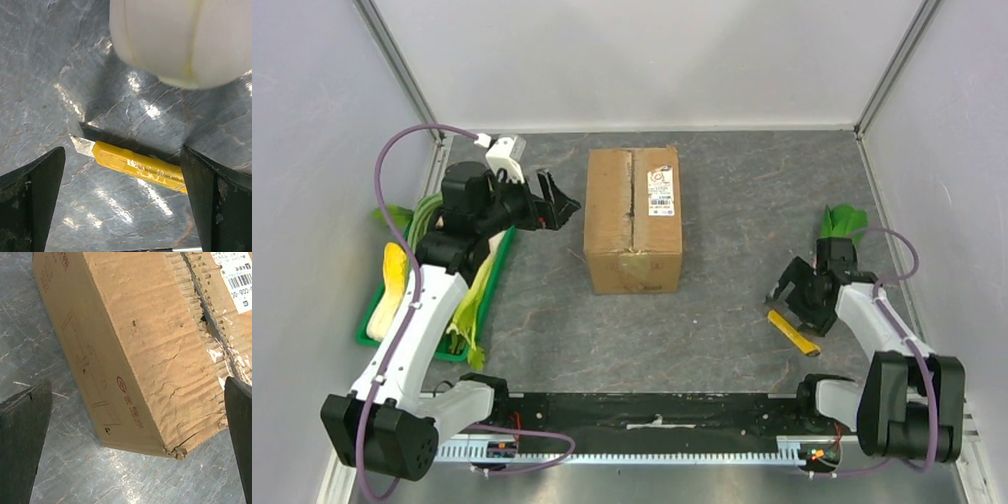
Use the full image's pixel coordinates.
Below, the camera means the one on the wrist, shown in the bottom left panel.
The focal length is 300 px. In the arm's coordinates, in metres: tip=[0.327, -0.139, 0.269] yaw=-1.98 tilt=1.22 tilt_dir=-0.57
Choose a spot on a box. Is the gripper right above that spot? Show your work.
Box: pixel (160, 309)
Going straight down, the gripper lands at: (60, 423)
Gap right in the image ≈ 0.049 m
Gap up in the image ≈ 0.081 m
Image right, in the arm's axes = (cos(yaw), sin(yaw)) = (cos(-1.98), sin(-1.98)) = (-0.398, -0.917)
Image up, in the arm's axes = (-sin(yaw), cos(yaw)) = (0.917, -0.398)
Move = gap right · image right + gap up · image up = 0.049 · (-0.398, -0.917) + 0.081 · (0.917, -0.398) = (0.055, -0.077) m
Goal = tip + move = (0.327, -0.139) + (0.055, -0.077) = (0.382, -0.216) m
Length of the move = √(0.055² + (-0.077)²) = 0.095 m
Lined up (within 0.02 m)? 0.095 ≥ 0.02, so no
